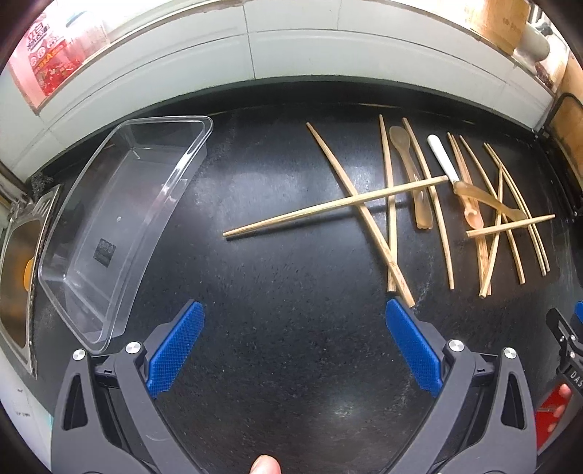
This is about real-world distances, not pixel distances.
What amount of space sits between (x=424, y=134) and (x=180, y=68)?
344 millimetres

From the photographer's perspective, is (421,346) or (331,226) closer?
(421,346)

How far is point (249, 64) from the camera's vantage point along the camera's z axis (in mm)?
228

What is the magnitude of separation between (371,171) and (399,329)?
0.169 metres

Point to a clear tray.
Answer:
(109,233)

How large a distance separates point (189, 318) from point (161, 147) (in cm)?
26.2

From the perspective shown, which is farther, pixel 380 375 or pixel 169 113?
pixel 169 113

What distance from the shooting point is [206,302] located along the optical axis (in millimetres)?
172

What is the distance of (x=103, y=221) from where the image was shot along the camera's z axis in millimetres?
212

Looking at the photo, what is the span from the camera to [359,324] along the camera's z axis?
16.0cm

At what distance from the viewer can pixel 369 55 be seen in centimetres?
21.6

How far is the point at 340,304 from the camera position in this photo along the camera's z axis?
0.548 feet

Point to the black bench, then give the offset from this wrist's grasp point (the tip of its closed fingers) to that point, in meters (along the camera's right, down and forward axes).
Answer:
(291, 365), offset (0.001, 0.062, 0.020)

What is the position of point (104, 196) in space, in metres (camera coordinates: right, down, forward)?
(-0.264, -0.058, 0.231)

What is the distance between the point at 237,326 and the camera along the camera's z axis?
0.164 meters

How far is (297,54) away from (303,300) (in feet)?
0.957

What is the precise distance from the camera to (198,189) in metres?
0.218

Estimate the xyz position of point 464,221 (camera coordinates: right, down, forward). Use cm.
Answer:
(18.7, -1.8, 18.7)

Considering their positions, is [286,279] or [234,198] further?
[234,198]
